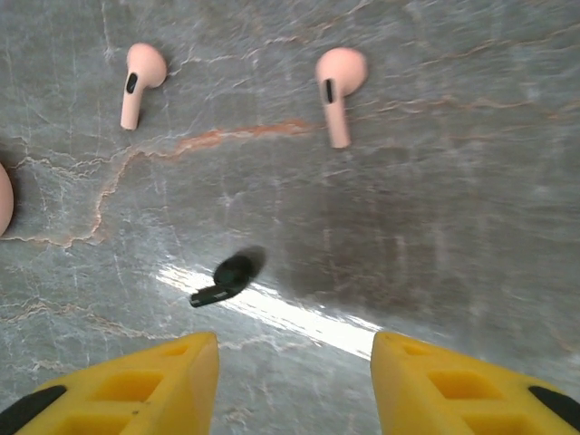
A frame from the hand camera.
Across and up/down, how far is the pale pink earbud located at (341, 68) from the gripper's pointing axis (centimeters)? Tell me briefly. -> Move the gripper 1.5 centimeters right and 6.5 centimeters up.
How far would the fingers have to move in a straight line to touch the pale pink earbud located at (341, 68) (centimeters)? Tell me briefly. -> 8.8 centimeters, roughly.
